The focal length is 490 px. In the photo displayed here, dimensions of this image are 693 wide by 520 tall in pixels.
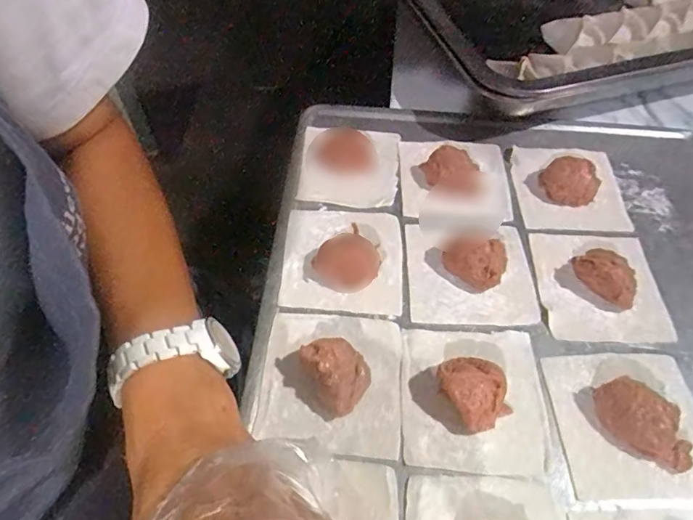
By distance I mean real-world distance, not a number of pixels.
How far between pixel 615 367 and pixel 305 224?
212mm

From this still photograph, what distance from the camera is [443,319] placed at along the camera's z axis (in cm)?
30.5

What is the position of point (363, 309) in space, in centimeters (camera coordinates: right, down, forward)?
(1.1, 3.1, 30.7)

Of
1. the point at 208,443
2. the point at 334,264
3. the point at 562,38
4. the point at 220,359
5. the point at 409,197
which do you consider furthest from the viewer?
the point at 562,38

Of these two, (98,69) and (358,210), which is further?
(358,210)

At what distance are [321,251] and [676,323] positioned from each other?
0.227 metres

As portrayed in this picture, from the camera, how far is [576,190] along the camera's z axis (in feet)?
1.200

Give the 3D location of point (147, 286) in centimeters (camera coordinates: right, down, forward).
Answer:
(-9.7, 1.3, 24.1)

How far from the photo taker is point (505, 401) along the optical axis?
275mm

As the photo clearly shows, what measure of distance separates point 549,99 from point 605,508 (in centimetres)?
27.8

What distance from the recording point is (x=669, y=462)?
25.5cm

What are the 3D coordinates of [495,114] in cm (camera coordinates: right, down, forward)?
(12.3, -12.1, 40.8)

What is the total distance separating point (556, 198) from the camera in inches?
14.68

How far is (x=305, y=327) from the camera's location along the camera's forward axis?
11.73 inches

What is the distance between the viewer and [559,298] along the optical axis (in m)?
0.316

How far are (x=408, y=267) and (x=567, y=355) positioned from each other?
11.0cm

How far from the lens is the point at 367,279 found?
31.9cm

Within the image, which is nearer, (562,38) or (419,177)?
(419,177)

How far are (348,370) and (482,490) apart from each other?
0.090m

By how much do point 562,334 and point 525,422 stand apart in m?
0.064

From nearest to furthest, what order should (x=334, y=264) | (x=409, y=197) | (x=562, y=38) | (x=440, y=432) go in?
1. (x=440, y=432)
2. (x=334, y=264)
3. (x=409, y=197)
4. (x=562, y=38)

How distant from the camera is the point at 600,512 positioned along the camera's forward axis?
24.4cm

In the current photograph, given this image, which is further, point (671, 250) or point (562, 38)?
point (562, 38)
